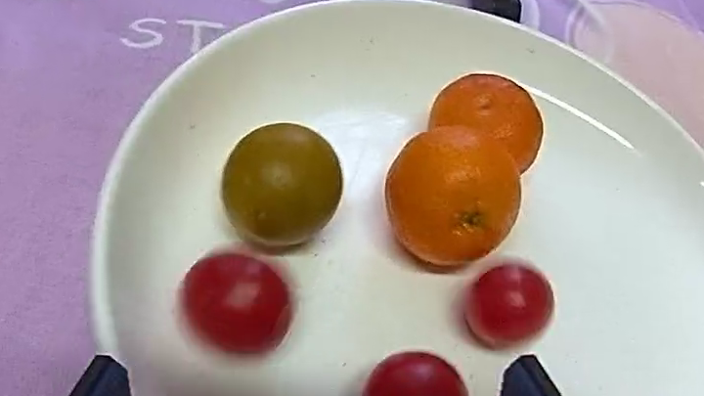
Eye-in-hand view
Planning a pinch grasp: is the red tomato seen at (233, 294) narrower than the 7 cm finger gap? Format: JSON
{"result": true}
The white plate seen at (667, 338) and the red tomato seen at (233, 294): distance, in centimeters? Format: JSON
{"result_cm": 16.9}
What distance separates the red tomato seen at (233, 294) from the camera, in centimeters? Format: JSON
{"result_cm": 16.2}
